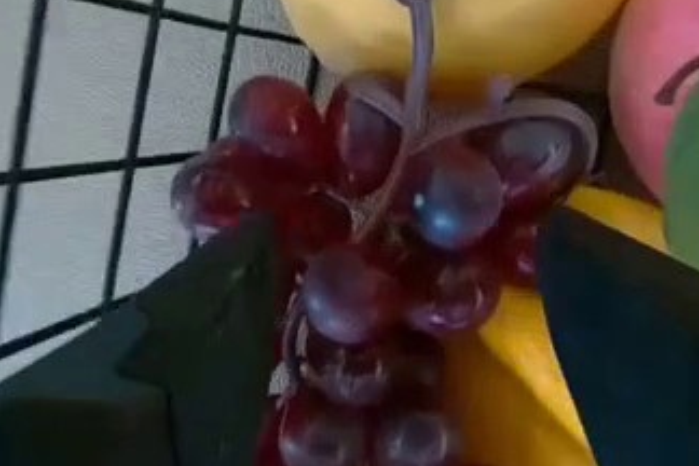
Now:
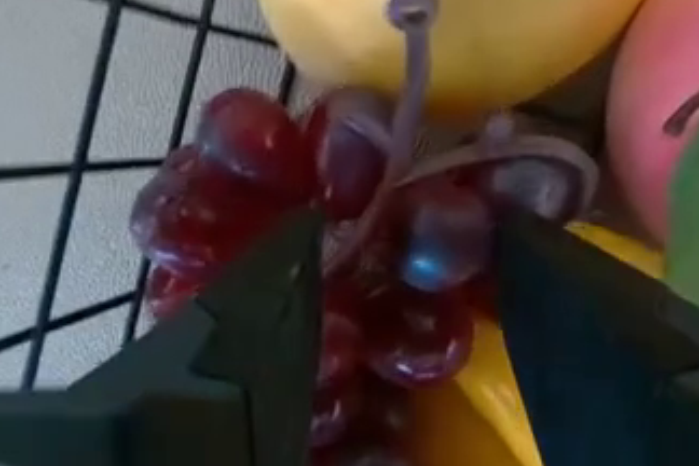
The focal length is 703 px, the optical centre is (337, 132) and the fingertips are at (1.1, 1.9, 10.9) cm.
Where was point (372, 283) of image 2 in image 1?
[400, 250]
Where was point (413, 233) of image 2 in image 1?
[430, 195]
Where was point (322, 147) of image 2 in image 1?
[347, 131]
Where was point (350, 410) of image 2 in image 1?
[391, 368]
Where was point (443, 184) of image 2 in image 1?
[454, 146]
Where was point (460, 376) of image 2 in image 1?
[486, 328]
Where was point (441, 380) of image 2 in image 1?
[470, 330]
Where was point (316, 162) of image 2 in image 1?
[337, 145]
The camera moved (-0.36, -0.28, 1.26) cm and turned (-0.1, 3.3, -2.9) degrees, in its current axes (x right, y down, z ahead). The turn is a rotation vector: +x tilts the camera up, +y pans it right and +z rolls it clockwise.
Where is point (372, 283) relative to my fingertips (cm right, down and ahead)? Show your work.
Match in image 1: (400, 250)
Lens distortion: small
Corrected for the turn = (400, 250) rotated by (0.1, -3.3, 2.9) degrees = (353, 250)
Parallax in y = 250 - 283 = -33 px
Pixels from centre = 250 - 132 = 118 px
Depth = (focal length · move down - pixels from centre · move ahead) / parallax = (703 · (-0.28) - 118 · 1.26) / (-33) = (-196.84 - 148.68) / (-33) = -345.52 / (-33) = 10.5 cm
Right of the camera = (x - centre x) · depth / focal length = (372 - 337) · 10.5 / 703 = 0.5 cm
Down from the camera = (y - centre y) · depth / focal length = (283 - 132) · 10.5 / 703 = 2.3 cm
Offset = (right, down, depth) - fingertips = (0.5, 2.3, 10.5) - (1.1, 1.9, 10.9) = (-0.6, 0.4, -0.4) cm
Between the fingers? yes
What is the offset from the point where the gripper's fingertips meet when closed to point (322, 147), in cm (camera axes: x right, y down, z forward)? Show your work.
Match in image 1: (347, 131)
Lens distortion: small
Corrected for the turn = (347, 131) rotated by (0.1, -3.3, 2.9) degrees = (307, 129)
Parallax in y = 129 - 147 = -18 px
Pixels from centre = 129 - 132 = -3 px
Depth = (focal length · move down - pixels from centre · move ahead) / parallax = (703 · (-0.28) - (-3) · 1.26) / (-18) = (-196.84 - (-3.78)) / (-18) = -193.06 / (-18) = 10.7 cm
Right of the camera = (x - centre x) · depth / focal length = (322 - 337) · 10.7 / 703 = -0.2 cm
Down from the camera = (y - centre y) · depth / focal length = (147 - 132) · 10.7 / 703 = 0.2 cm
Offset = (right, down, depth) - fingertips = (-0.2, 0.2, 10.7) - (1.1, 1.9, 10.9) = (-1.3, -1.7, -0.2) cm
Between the fingers? maybe
